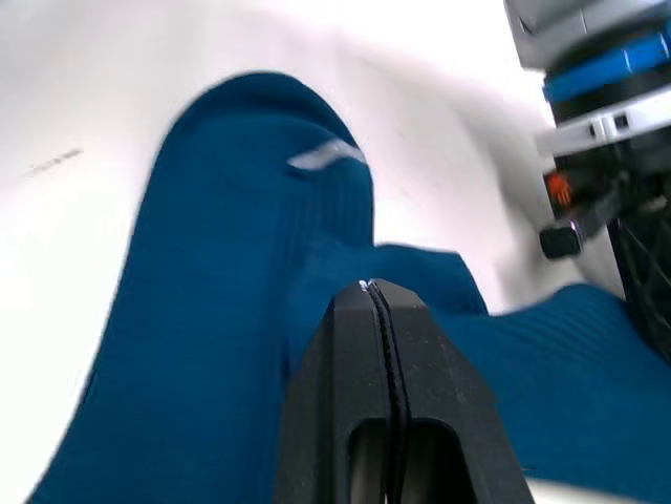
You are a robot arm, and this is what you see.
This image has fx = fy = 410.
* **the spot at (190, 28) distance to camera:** 18 cm
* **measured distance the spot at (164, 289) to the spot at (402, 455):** 9 cm
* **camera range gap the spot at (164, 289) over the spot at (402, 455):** 6 cm
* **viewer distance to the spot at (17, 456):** 10 cm
